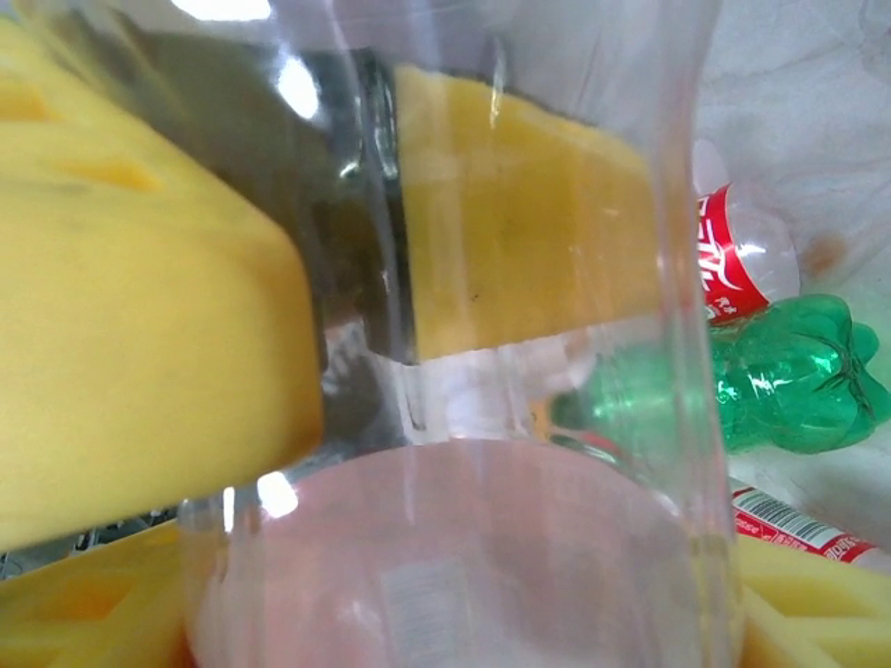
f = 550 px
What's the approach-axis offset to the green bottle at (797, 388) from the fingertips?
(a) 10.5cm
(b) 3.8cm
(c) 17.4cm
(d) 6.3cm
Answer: (a) 10.5cm
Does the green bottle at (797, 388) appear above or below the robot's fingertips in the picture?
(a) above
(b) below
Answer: (a) above
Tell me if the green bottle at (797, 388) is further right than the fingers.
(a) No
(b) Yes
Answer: (b) Yes
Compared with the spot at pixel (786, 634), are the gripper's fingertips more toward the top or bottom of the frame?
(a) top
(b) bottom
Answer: (a) top
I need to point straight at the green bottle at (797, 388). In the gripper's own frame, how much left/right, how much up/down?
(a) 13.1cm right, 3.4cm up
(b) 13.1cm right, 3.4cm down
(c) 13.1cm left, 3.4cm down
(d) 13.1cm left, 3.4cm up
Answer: (b) 13.1cm right, 3.4cm down
